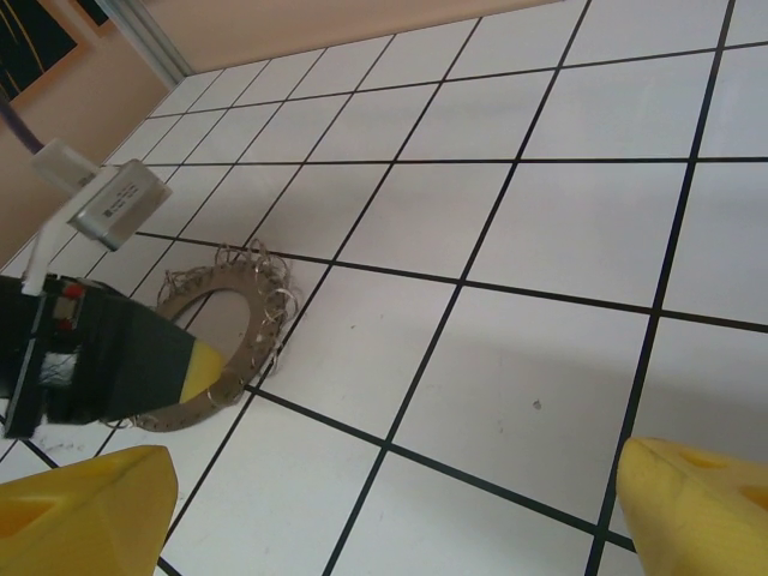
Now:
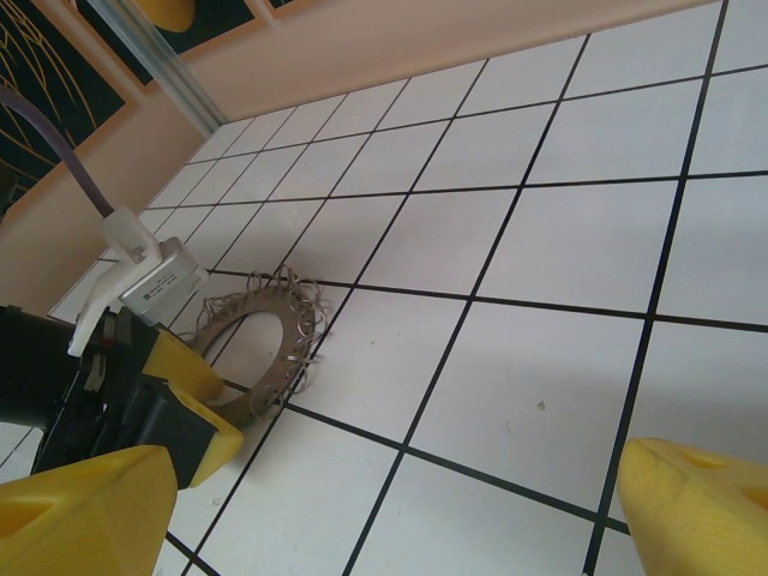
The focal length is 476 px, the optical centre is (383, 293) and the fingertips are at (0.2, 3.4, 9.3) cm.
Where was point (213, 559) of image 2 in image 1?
[176, 560]
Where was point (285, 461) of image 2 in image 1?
[255, 454]
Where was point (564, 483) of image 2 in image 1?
[562, 490]
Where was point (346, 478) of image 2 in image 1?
[324, 476]
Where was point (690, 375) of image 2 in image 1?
[699, 376]
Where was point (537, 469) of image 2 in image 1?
[532, 475]
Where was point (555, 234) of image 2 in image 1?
[553, 216]
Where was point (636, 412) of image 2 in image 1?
[640, 415]
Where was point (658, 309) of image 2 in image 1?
[664, 304]
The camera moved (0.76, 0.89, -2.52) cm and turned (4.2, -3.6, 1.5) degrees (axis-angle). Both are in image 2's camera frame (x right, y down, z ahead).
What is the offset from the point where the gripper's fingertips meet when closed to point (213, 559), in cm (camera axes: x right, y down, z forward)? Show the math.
Same point in image 1: (176, 560)
Lens distortion: small
With the camera's turn undone = (176, 560) rotated by (-4.2, 3.6, -1.5) degrees = (210, 606)
Disparity in y = 606 − 559 = 47 px
Pixels from centre = 606 − 293 = 313 px
Depth = (focal length × move down − pixels from centre × move ahead) / disparity = (476 × 0.89 − 313 × (-2.52)) / 47 = (423.64 − (-788.76)) / 47 = 1212.4 / 47 = 25.8 cm
Right of the camera ≈ -9.3 cm
Down from the camera ≈ 14.7 cm
From the fingertips = (right, down, depth) − fingertips = (-9.3, 14.7, 25.8) − (0.2, 3.4, 9.3) = (-9.5, 11.3, 16.5) cm
Between the fingers? no
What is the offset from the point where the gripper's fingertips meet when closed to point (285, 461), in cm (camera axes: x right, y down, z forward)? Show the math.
Same point in image 1: (255, 454)
Lens distortion: small
With the camera's turn undone = (255, 454) rotated by (-4.2, 3.6, -1.5) degrees = (288, 494)
Disparity in y = 494 − 461 = 33 px
Pixels from centre = 494 − 293 = 201 px
Depth = (focal length × move down − pixels from centre × move ahead) / disparity = (476 × 0.89 − 201 × (-2.52)) / 33 = (423.64 − (-506.52)) / 33 = 930.16 / 33 = 28.2 cm
Right of the camera = (x − centre x) × depth / focal length = (285 − 383) × 28.2 / 476 = -5.8 cm
Down from the camera = (y − centre y) × depth / focal length = (461 − 293) × 28.2 / 476 = 10.0 cm
From the fingertips = (right, down, depth) − fingertips = (-5.8, 10.0, 28.2) − (0.2, 3.4, 9.3) = (-6.0, 6.6, 18.9) cm
Between the fingers? no
